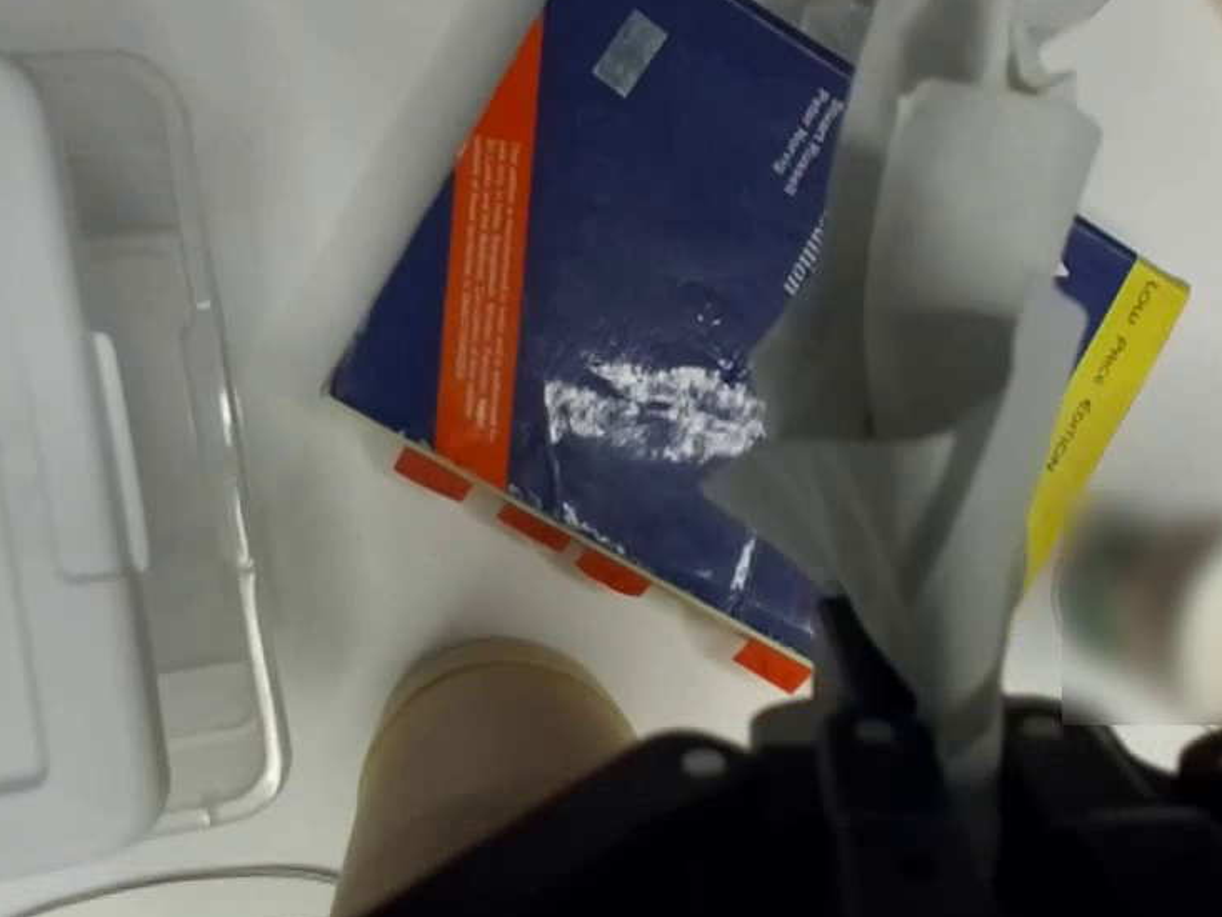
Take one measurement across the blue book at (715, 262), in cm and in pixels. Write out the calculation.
Physical span ≈ 18.7 cm
Opposite edges: (556, 547), (832, 55)
Span in pixels = sqrt((832 - 556)^2 + (547 - 55)^2) = 564 px
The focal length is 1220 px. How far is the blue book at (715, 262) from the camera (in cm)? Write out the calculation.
Depth = focal length * physical span / span in pixels = 1220 * 18.7 / 564 = 40.5 cm
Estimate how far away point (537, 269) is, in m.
0.394
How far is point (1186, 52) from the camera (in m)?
0.466
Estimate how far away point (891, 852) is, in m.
0.099
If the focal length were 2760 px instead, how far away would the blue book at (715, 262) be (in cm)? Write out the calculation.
Depth = focal length * physical span / span in pixels = 2760 * 18.7 / 564 = 91.5 cm
